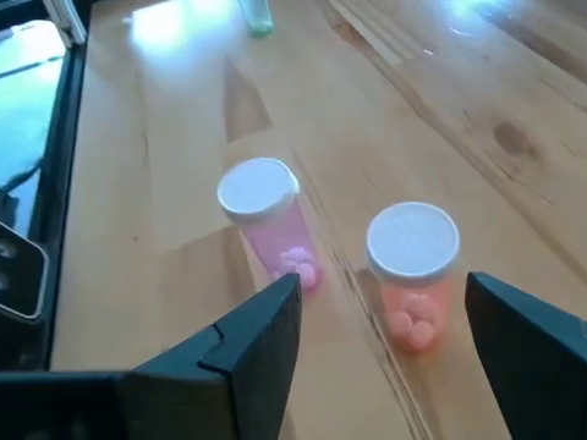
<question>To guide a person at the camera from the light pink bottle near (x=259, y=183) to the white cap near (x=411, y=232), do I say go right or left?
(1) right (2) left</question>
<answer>(1)</answer>
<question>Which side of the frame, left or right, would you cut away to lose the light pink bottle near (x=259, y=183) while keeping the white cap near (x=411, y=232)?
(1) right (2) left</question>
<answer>(2)</answer>
